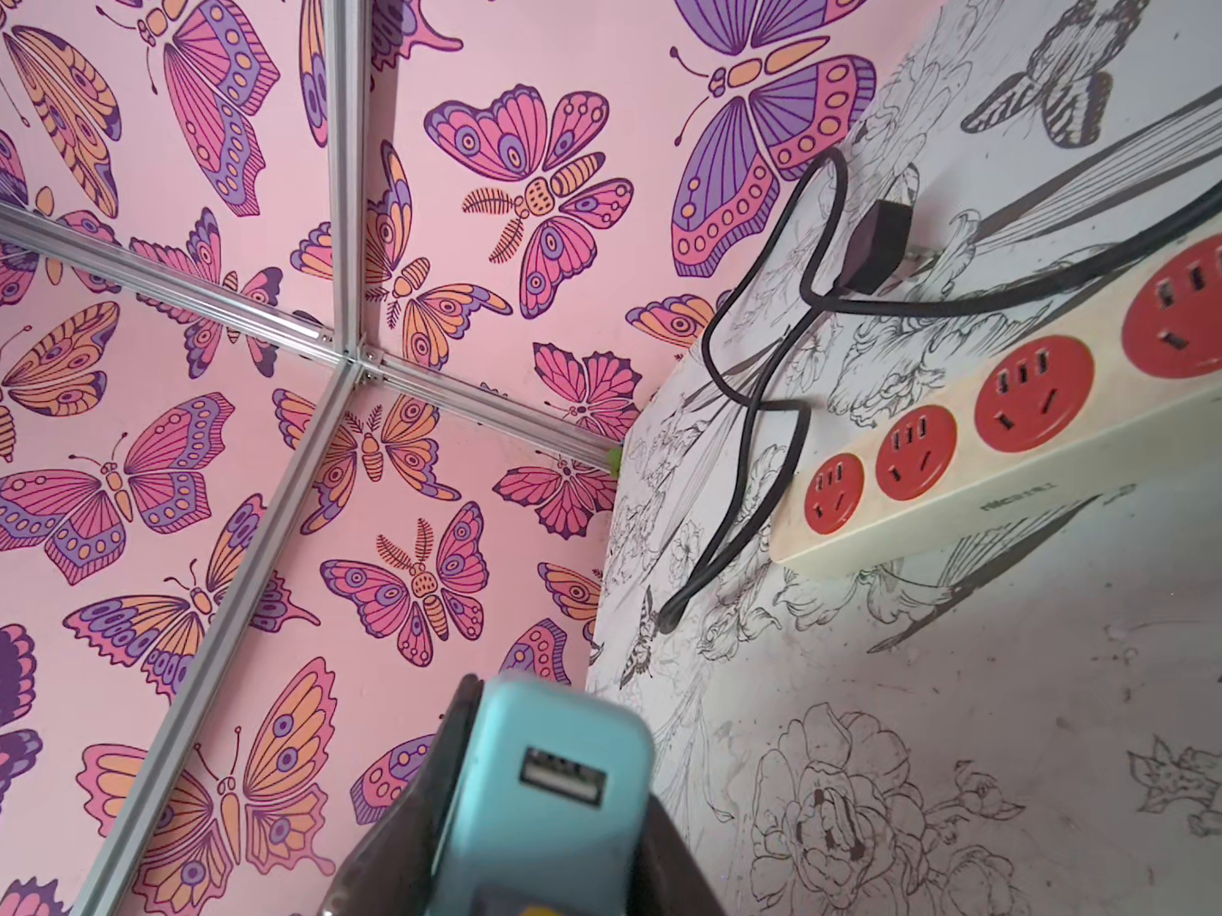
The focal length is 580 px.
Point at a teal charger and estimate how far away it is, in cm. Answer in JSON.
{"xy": [550, 799], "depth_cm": 8.1}
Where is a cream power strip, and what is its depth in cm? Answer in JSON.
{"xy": [1213, 352], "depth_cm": 14.5}
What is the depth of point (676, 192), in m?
0.54
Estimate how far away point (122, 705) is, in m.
0.59
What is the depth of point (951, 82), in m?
0.33
